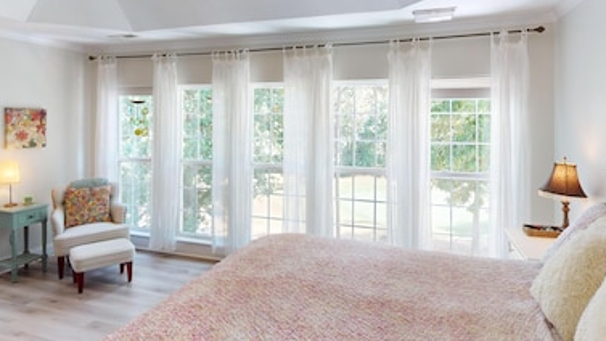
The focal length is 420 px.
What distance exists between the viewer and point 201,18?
12.5ft

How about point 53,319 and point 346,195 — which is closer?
point 53,319

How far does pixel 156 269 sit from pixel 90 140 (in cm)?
197

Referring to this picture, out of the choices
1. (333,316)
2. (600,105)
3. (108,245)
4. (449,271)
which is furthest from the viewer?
(108,245)

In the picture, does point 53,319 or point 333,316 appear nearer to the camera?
point 333,316

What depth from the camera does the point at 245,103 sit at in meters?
4.51

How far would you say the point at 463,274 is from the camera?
82.5 inches

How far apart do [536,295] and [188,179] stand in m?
4.07

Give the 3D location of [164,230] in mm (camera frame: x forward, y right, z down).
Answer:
(4952, -1614, 700)

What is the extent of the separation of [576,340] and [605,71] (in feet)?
6.76

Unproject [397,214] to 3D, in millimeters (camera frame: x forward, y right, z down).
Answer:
(4018, 904, 417)

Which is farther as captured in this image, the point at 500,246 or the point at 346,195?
the point at 346,195

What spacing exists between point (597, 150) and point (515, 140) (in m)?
0.85

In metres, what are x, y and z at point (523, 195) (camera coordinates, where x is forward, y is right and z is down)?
(3.67, 1.92, 0.21)

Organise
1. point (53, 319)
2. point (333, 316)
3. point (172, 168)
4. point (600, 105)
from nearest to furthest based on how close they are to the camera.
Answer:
point (333, 316), point (600, 105), point (53, 319), point (172, 168)

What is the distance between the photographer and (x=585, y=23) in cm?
294

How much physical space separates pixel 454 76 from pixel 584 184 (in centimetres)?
143

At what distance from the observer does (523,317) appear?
1.61 meters

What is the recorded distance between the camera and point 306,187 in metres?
4.34

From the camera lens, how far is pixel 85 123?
208 inches

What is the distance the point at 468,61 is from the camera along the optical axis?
3.84 m

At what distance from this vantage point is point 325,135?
4.23 metres

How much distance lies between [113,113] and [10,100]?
3.41ft
